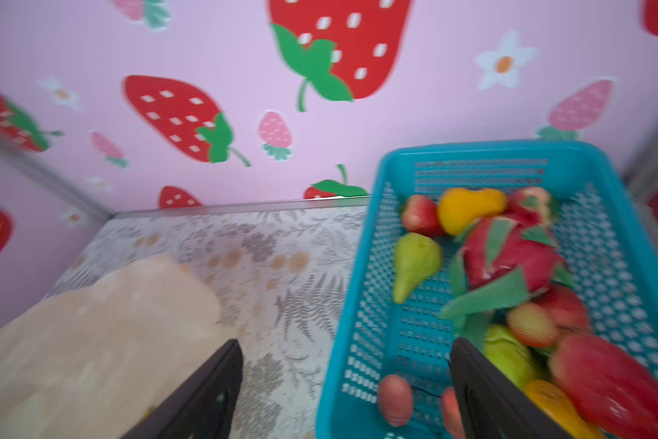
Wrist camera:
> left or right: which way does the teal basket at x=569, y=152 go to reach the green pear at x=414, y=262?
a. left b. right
a. left
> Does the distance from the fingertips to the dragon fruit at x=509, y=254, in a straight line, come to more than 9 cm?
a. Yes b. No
a. Yes
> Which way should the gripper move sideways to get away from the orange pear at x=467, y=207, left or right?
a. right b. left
b. left
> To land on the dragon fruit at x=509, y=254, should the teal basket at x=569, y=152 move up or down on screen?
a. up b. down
b. down
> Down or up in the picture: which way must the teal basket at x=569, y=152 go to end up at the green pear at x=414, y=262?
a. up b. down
b. down
